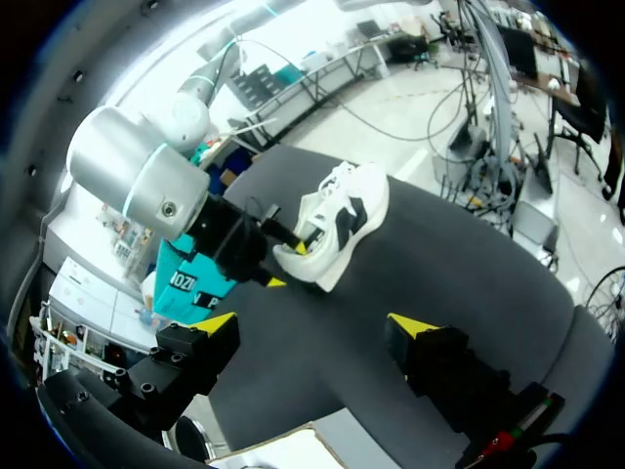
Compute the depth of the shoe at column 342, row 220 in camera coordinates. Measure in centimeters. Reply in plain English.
About 34.1 centimeters from the camera.
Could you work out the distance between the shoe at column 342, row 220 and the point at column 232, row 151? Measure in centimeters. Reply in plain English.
approx 285.3 centimeters
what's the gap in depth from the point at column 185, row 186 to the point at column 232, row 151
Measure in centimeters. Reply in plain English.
It's 244.1 centimeters farther away.
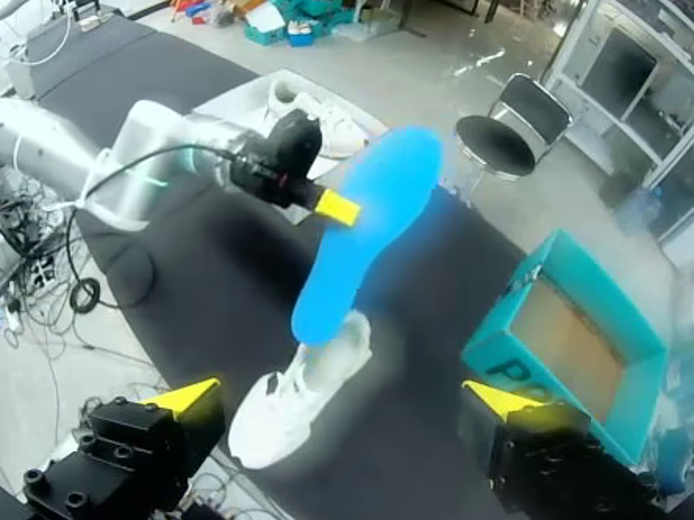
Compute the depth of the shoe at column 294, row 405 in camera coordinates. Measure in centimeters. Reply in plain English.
About 37.0 centimeters from the camera.
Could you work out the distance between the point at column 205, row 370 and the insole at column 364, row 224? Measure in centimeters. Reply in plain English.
approx 37.6 centimeters
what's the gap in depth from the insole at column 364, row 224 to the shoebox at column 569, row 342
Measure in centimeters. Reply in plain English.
It's 25.3 centimeters farther away.
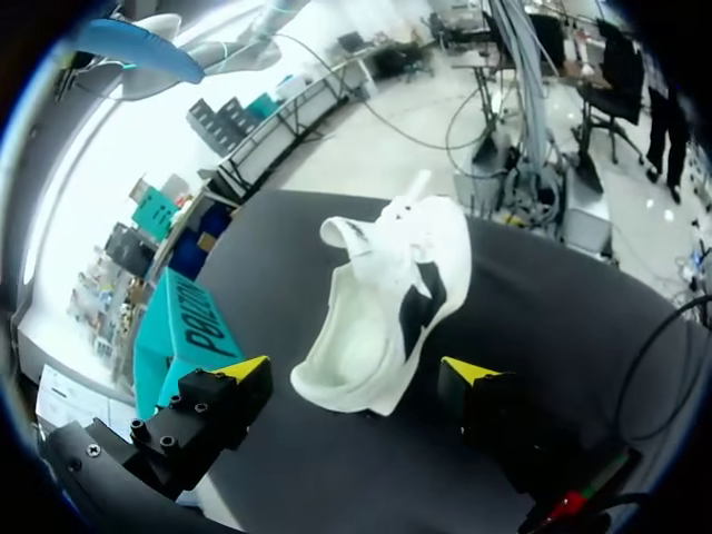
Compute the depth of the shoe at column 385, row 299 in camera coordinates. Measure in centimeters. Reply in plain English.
About 19.6 centimeters from the camera.
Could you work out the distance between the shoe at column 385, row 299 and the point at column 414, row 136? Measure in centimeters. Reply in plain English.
approx 216.2 centimeters
